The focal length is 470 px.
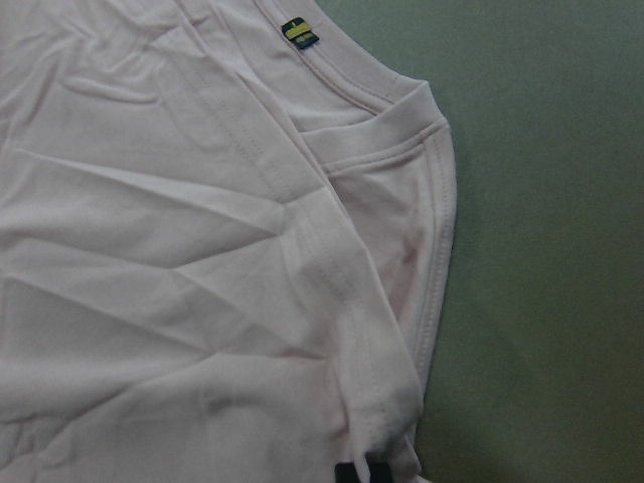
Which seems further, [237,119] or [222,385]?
[237,119]

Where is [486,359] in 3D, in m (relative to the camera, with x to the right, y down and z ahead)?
(0.061, 0.045, 0.174)

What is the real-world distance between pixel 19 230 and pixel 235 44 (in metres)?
0.13

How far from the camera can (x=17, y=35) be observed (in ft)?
0.75

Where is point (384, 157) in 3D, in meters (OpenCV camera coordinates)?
(0.026, -0.036, 0.200)

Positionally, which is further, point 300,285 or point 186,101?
point 186,101

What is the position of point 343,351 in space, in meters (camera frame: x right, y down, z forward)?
(0.008, 0.042, 0.174)

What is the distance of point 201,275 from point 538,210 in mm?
140

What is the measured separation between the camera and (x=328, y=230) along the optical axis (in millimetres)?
191

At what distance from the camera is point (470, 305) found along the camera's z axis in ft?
0.59

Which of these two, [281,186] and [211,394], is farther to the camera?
[281,186]

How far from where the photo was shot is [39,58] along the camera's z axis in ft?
0.73

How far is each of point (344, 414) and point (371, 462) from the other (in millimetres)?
19

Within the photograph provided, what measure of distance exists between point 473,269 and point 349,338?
0.185 ft

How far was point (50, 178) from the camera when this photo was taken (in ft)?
0.67

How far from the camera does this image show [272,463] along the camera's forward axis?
166 millimetres

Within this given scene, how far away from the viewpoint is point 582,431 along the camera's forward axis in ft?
0.54

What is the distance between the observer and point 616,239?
184 millimetres

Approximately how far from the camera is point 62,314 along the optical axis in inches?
7.35

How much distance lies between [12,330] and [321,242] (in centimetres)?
12.9

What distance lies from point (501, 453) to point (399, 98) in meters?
0.15
